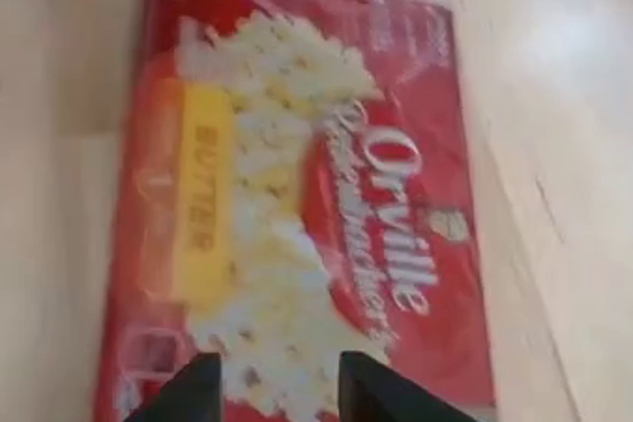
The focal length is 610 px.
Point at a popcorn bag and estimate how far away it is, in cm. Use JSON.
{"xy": [298, 257], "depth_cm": 15.2}
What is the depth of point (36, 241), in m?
0.157
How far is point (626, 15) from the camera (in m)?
0.235
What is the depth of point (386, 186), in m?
0.163
